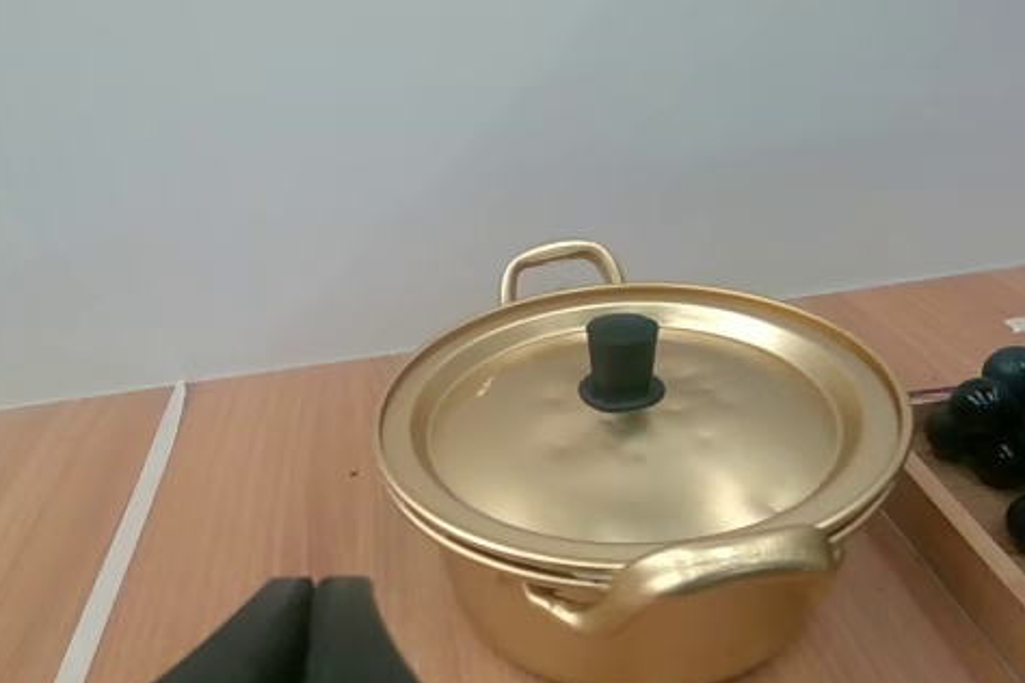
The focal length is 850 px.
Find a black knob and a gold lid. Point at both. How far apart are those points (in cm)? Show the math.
Black knob: at (623, 340), depth ≈ 25.9 cm
Gold lid: at (777, 426), depth ≈ 25.9 cm
Gap in the image plane ≈ 5.5 cm
Depth gap = 25.9 - 25.9 = 0.0 cm
Straight-line distance = sqrt(gap in the image plane^2 + depth gap^2) = sqrt(5.5^2 + 0.0^2) = 5.5 cm
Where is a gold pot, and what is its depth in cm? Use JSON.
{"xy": [643, 487], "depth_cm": 24.4}
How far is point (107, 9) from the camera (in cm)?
39.4
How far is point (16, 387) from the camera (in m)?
0.51
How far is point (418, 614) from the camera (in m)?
0.32
